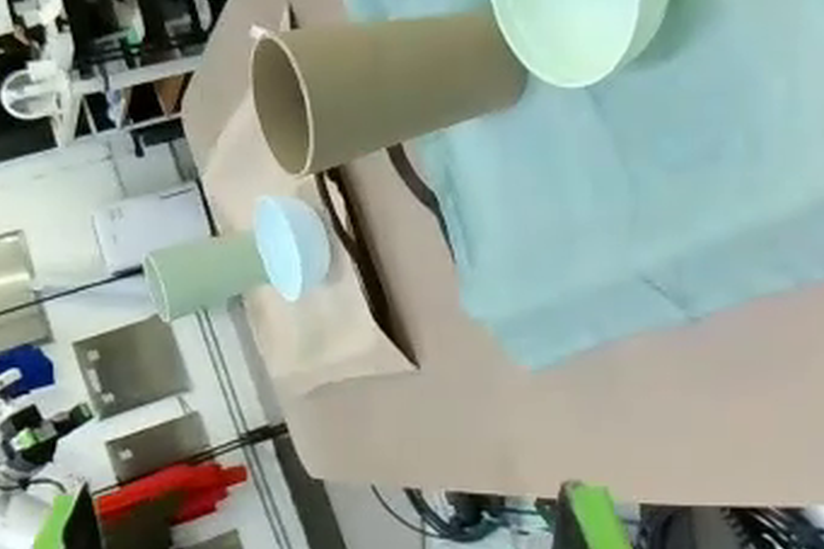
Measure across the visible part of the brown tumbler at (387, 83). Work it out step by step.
True span ≈ 7.0 cm
Edge pixels: (371, 26), (404, 139)
Span in pixels = √((404 − 371)² + (139 − 26)²) = 118 px
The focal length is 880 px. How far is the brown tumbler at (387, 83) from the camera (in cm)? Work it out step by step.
Distance = focal length × true span / span in pixels = 880 × 7.0 / 118 = 52.2 cm
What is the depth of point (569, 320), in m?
0.565
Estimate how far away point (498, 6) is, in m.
0.464
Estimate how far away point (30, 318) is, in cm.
437.1
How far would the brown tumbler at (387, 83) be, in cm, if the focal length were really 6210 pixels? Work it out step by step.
Distance = focal length × true span / span in pixels = 6210 × 7.0 / 118 = 368.4 cm
